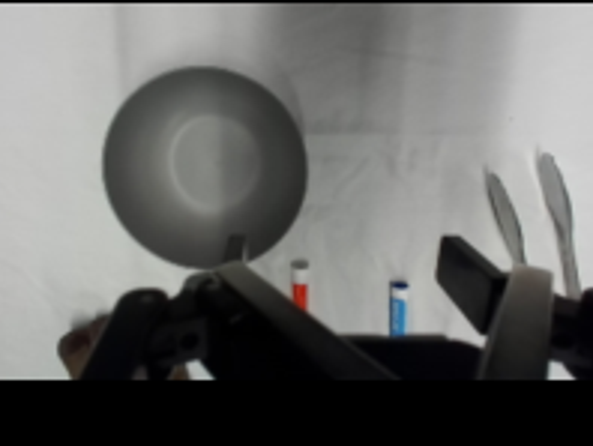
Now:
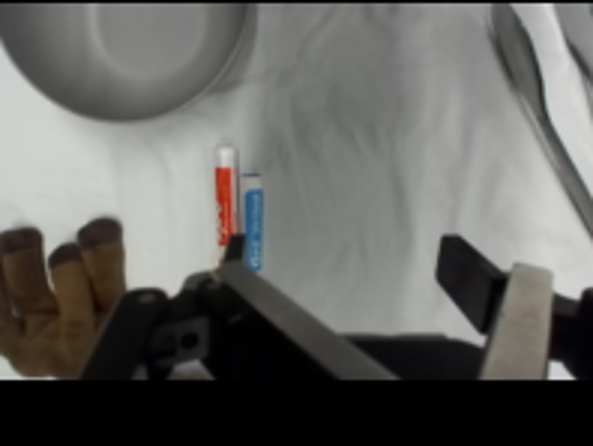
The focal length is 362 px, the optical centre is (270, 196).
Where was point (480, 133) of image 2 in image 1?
hidden
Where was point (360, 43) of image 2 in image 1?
[384, 191]
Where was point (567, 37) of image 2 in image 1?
[546, 198]
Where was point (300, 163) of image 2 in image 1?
[330, 276]
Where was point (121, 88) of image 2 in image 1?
[192, 220]
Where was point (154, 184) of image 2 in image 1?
hidden
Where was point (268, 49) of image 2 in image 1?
[310, 191]
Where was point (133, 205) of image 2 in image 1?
hidden
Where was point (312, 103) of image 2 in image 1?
[342, 233]
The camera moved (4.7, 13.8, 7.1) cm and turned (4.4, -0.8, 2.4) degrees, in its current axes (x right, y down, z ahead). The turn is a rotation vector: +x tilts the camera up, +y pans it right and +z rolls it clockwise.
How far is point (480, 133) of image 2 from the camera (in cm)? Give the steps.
Same point in image 1: hidden, so can't triangulate
Depth by eye ~ 29.3 cm
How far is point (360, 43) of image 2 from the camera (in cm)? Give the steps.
Same point in image 1: (384, 191)
Lens distortion: small
Corrected for the turn = (384, 191) rotated by (-4.4, 0.8, -2.4) degrees = (390, 214)
Disparity in y = 214 - 43 = 171 px
Pixels from centre = 214 - 196 = 18 px
Depth = (focal length * move down - pixels from centre * move ahead) / disparity = (362 * 13.8 - 18 * 7.1) / 171 = (4995.6 - 127.8) / 171 = 4867.8 / 171 = 28.5 cm
